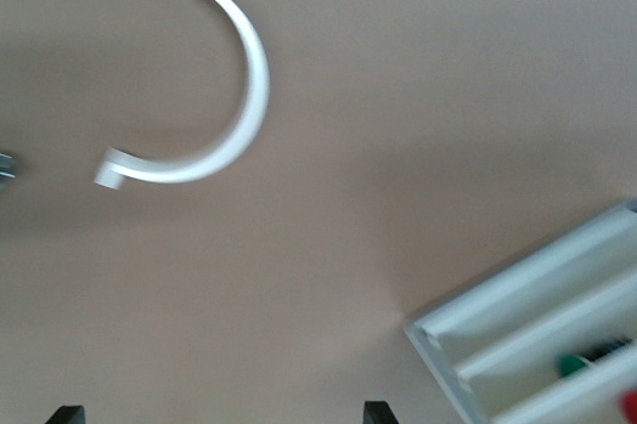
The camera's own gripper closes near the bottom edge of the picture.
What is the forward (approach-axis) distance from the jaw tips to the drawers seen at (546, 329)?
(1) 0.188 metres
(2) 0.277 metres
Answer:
2
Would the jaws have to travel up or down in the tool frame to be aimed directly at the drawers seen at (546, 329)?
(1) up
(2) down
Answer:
2
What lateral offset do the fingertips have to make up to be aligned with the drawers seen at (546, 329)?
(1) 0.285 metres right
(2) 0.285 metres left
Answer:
1
